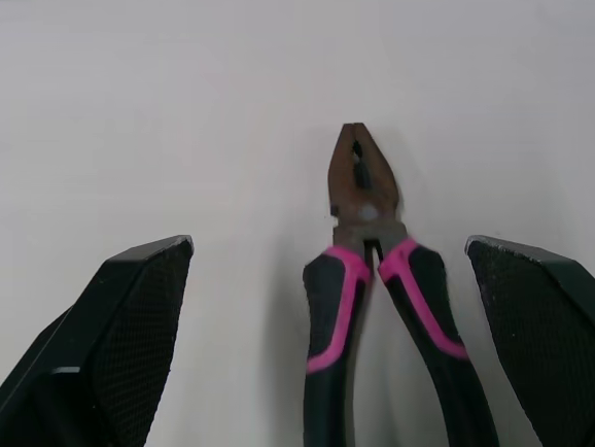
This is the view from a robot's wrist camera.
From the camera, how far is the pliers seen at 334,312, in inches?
Maybe 5.2 inches.

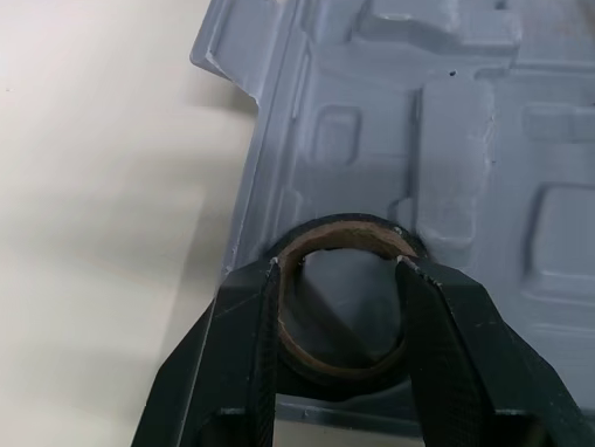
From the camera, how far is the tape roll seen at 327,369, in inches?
Maybe 3.8 inches.

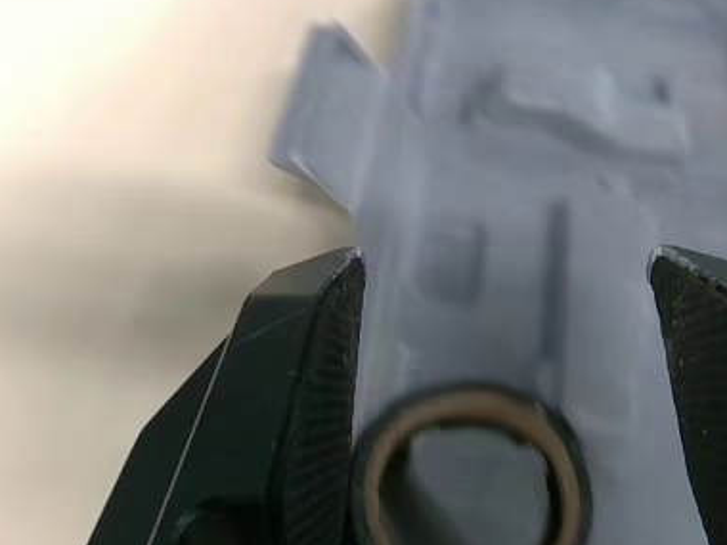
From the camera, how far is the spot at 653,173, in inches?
Maybe 6.8 inches.

